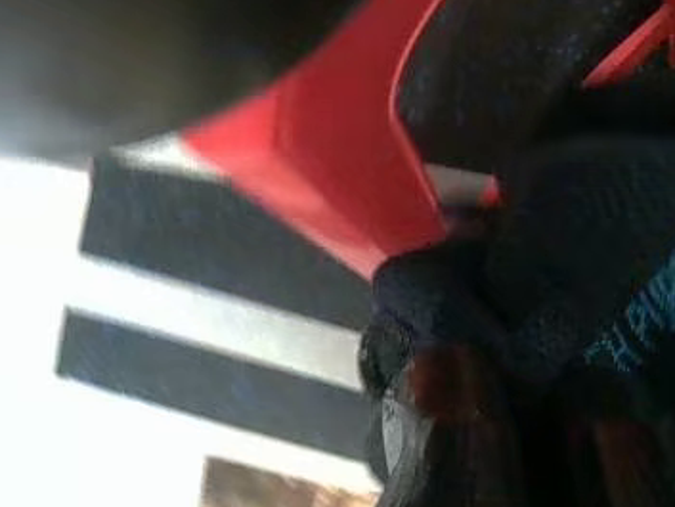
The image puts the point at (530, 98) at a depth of 65 cm.
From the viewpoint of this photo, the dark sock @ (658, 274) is 11 cm away.
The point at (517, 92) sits 65 cm from the camera.
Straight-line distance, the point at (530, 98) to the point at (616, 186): 57 cm.
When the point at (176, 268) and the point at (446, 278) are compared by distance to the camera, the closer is the point at (446, 278).
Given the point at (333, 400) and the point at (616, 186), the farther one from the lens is the point at (333, 400).
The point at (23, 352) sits 81 cm from the camera.
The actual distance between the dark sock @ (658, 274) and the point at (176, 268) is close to 69 cm.
